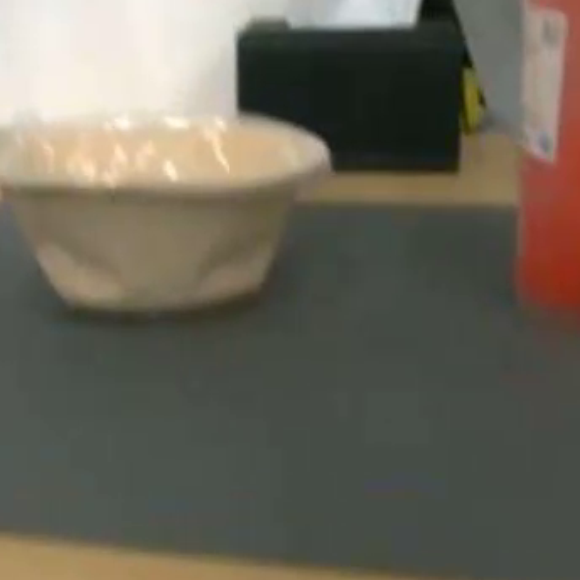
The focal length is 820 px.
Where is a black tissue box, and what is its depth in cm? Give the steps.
Position in the image: (378, 95)
Edge pixels: (238, 93), (461, 93)
Size in the image = 461 - 238 = 223 px
True size ≈ 19.5 cm
Depth = focal length × true size / size in the image = 820 × 19.5 / 223 = 71.7 cm
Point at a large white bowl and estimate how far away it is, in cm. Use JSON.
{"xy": [142, 213], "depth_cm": 43.5}
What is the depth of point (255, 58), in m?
0.721
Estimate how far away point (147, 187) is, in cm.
42.4
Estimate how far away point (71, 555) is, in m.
0.309
